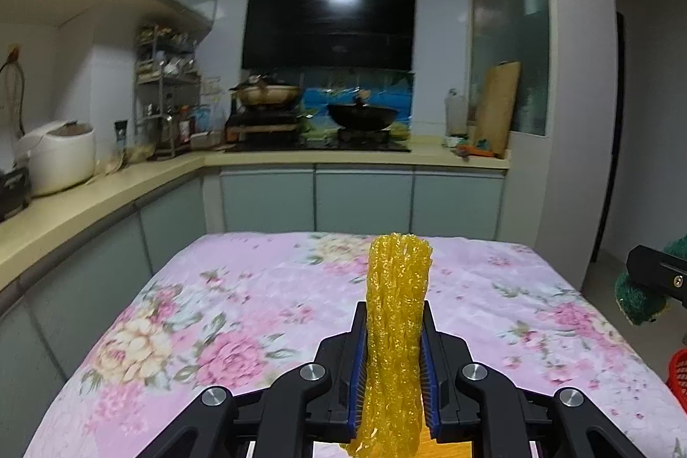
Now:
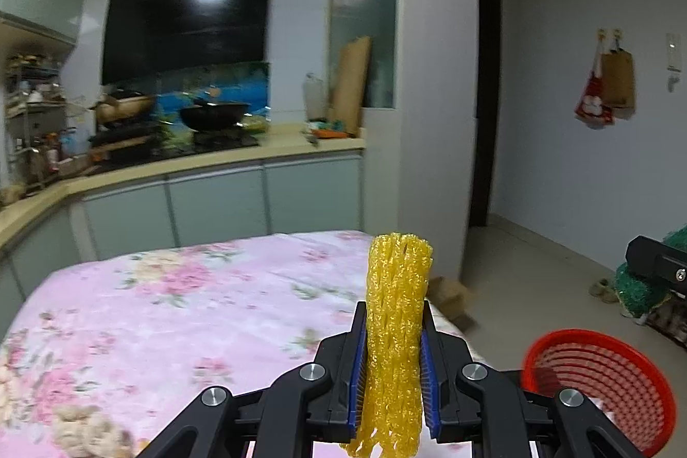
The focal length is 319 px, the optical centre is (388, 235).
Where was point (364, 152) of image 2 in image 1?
[507, 174]
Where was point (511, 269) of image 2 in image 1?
[616, 307]
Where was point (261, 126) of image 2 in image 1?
[403, 134]
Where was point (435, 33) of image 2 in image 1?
[583, 69]
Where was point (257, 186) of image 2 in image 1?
[406, 190]
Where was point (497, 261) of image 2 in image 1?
[603, 297]
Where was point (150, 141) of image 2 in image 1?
[295, 130]
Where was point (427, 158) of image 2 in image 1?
[569, 188]
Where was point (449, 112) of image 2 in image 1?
[591, 146]
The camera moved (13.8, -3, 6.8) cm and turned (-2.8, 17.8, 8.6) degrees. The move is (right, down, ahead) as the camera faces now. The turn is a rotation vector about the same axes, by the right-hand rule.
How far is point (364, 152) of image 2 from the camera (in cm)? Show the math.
Same point in image 1: (507, 174)
Lens distortion: too large to triangulate
Estimated depth: about 118.2 cm
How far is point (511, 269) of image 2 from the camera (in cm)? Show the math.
Same point in image 1: (616, 307)
Lens distortion: too large to triangulate
Estimated depth: about 184.5 cm
